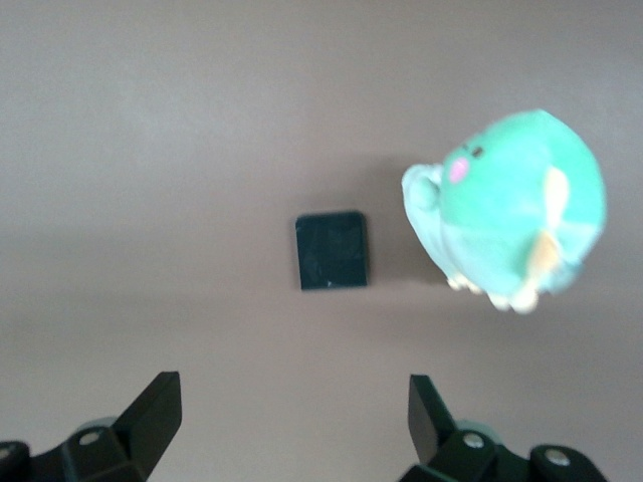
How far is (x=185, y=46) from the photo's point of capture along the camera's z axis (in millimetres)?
396

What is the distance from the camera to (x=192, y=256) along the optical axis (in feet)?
1.432

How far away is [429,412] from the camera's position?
119mm

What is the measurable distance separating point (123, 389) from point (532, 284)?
46.6 cm

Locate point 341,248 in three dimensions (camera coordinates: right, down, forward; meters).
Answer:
(0.018, 0.006, 0.419)

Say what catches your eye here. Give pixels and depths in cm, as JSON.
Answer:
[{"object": "phone", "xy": [332, 251], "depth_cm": 42.0}]

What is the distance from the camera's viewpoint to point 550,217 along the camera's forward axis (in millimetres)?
230

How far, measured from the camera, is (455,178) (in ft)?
0.872

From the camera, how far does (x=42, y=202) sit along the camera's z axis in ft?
1.422

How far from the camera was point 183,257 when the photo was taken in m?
0.437

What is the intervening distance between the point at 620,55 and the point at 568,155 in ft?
0.794

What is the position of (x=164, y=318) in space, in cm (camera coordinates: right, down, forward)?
(-18.6, 8.9, 45.2)

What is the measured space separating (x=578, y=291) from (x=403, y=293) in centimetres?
19.1

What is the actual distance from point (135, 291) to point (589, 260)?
1.664 feet

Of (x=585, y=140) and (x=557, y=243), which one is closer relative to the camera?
(x=557, y=243)

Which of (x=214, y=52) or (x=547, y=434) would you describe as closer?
(x=214, y=52)

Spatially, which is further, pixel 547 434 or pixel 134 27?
pixel 547 434

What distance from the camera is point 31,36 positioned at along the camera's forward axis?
0.402 m
